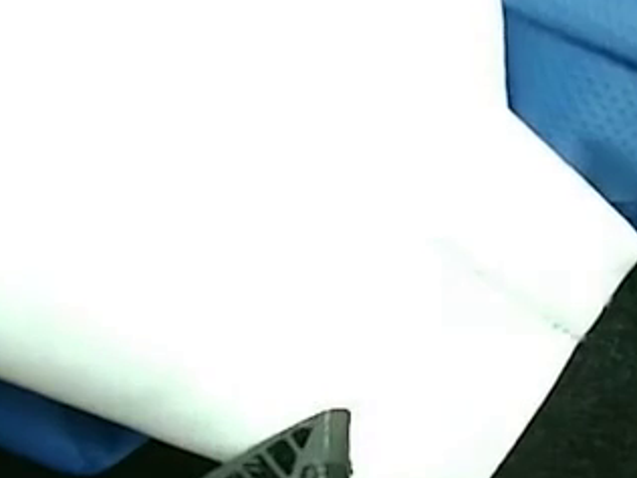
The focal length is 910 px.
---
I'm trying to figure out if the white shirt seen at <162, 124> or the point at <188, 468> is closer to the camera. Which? the white shirt seen at <162, 124>
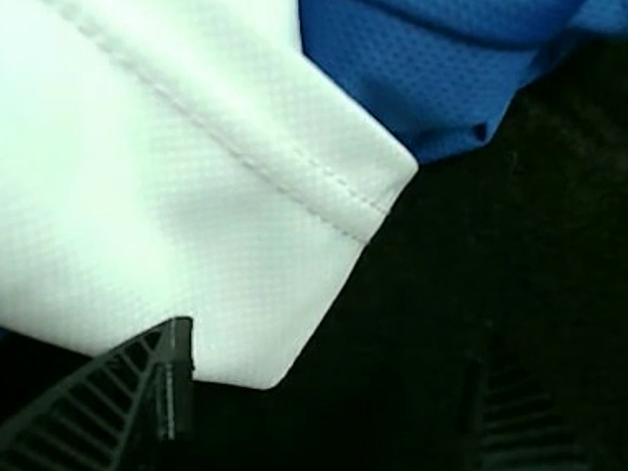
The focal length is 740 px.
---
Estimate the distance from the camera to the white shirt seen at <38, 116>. 3.6 inches
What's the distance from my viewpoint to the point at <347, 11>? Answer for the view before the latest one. 4.2 inches
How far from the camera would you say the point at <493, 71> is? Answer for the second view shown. 4.2 inches
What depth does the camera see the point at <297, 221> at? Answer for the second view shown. 4.6 inches
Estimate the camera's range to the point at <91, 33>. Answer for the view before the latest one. 3.9 inches
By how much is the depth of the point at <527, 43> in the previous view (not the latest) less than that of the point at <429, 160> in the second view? 0.9 inches
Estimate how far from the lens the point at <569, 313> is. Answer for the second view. 5.6 inches
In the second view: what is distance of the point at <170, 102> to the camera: 4.0 inches
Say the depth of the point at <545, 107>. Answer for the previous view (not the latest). 4.3 inches
